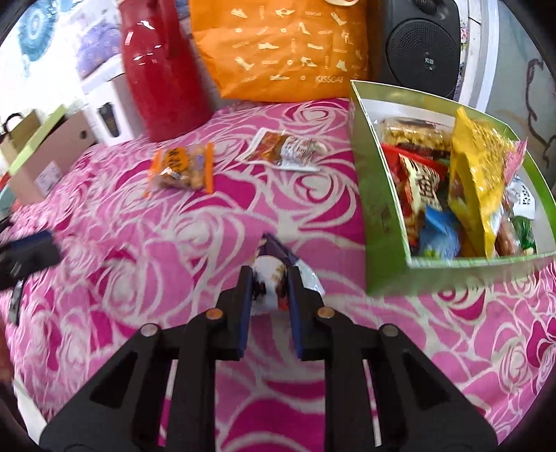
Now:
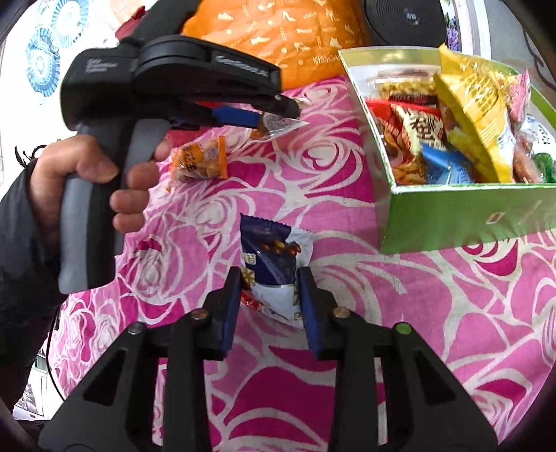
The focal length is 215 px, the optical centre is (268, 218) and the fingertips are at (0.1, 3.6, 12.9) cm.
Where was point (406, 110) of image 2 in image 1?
[413, 165]
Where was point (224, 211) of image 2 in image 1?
[210, 232]
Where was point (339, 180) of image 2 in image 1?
[333, 217]
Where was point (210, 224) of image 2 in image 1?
[194, 244]
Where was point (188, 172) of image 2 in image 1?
[171, 179]
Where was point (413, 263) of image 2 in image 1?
[395, 306]
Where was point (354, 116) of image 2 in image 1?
[351, 149]
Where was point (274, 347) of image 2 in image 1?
[267, 380]
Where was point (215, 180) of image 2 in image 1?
[198, 193]
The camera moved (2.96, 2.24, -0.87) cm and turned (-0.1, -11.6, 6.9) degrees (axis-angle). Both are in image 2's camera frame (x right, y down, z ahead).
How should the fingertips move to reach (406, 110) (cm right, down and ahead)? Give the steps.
Same point in image 1: (413, 165)
Lens distortion: large, but it mostly cancels out here
Without the rotation = (413, 165) rotated by (0.1, 11.6, -6.9) degrees = (478, 132)
Parallax in x = 478 − 406 = 72 px
Pixels from centre = 478 − 268 = 210 px
Depth = (focal length × move right − pixels from centre × move ahead) ÷ parallax = (215 × 2.96 − 210 × (-0.87)) ÷ 72 = (636.4 − (-182.7)) ÷ 72 = 819.1 ÷ 72 = 11.4 cm
Right of the camera ≈ 9.8 cm
Down from the camera ≈ -7.7 cm
Offset = (right, down, depth) − fingertips = (9.8, -7.7, 11.4) − (0.1, 3.6, 12.9) = (9.7, -11.3, -1.5) cm
Would closing now pinch that exact spot? no
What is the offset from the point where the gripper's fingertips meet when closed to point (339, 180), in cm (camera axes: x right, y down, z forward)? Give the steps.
Same point in image 1: (333, 217)
Lens distortion: small
Without the rotation = (333, 217) rotated by (0.1, 11.6, -6.9) degrees = (384, 205)
Parallax in x = 384 − 339 = 45 px
Pixels from centre = 384 − 268 = 116 px
Depth = (focal length × move right − pixels from centre × move ahead) ÷ parallax = (215 × 2.96 − 116 × (-0.87)) ÷ 45 = (636.4 − (-100.92)) ÷ 45 = 737.32 ÷ 45 = 16.4 cm
Right of the camera ≈ 5.8 cm
Down from the camera ≈ -3.1 cm
Offset = (right, down, depth) − fingertips = (5.8, -3.1, 16.4) − (0.1, 3.6, 12.9) = (5.7, -6.7, 3.5) cm
Would closing now pinch that exact spot? no
